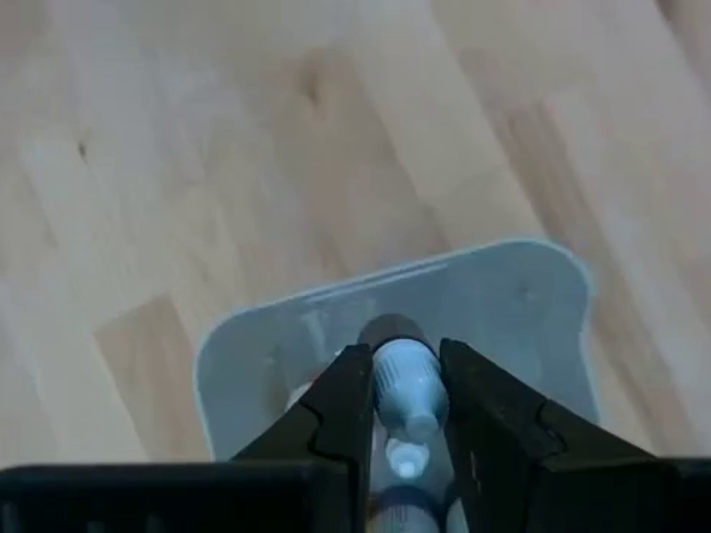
**Question:** How far is the spot at pixel (325,390) from me, looking through this camera? Reply in plain English.
**Answer:** Looking through the camera, the spot at pixel (325,390) is about 8.0 centimeters away.

**Question:** Kindly provide the distance between the spot at pixel (511,354) and the spot at pixel (338,388). Reply in plain English.
**Answer:** A straight line from the spot at pixel (511,354) to the spot at pixel (338,388) would be 16.8 centimeters long.

**Question:** I wonder if the spot at pixel (493,483) is further away from the camera than the spot at pixel (308,187). (yes/no)
**Answer:** no

**Question:** is the camera less than 38 centimeters away from the spot at pixel (511,354)
(yes/no)
**Answer:** yes

**Question:** From the camera's point of view, which is nearer: the spot at pixel (52,483) or the spot at pixel (185,96)? Reply in plain English.
**Answer:** In the depth comparison of the spot at pixel (52,483) and the spot at pixel (185,96), the closer one is the spot at pixel (52,483).

**Question:** The spot at pixel (338,388) is how far from the camera? Reply in plain English.
**Answer:** The camera sees the spot at pixel (338,388) at a depth of 8.0 centimeters.

**Question:** The spot at pixel (325,390) from the spot at pixel (493,483), distance? Reply in plain English.
**Answer:** distance from the spot at pixel (325,390) to the spot at pixel (493,483) is roughly 3.0 centimeters

